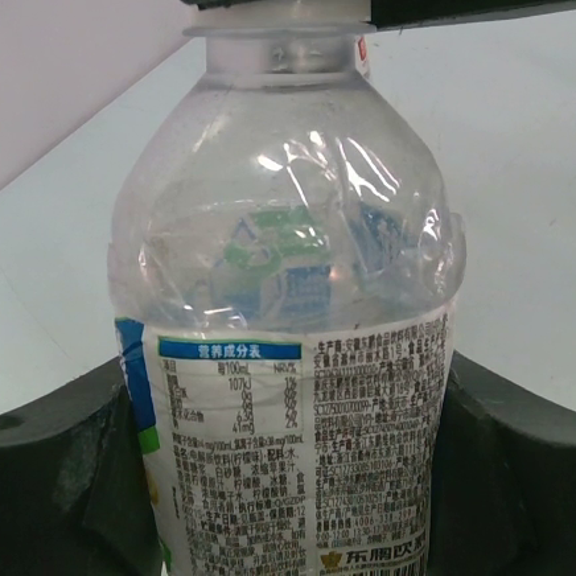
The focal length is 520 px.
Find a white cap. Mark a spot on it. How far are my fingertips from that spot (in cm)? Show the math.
Where the fingertips would meet: at (295, 324), depth ≈ 14.9 cm
White cap: at (342, 7), depth ≈ 8.5 cm
Ahead = object depth - fingertip depth = 8.5 - 14.9 = -6.4 cm
Right of the fingertips ≈ 0.9 cm
Down from the fingertips ≈ -6.0 cm
Total distance = sqrt(ahead^2 + right^2 + down^2) = sqrt((-6.4)^2 + 0.9^2 + (-6.0)^2) = 8.8 cm
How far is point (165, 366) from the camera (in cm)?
8.4
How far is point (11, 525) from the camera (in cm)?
5.8
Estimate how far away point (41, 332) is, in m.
0.530
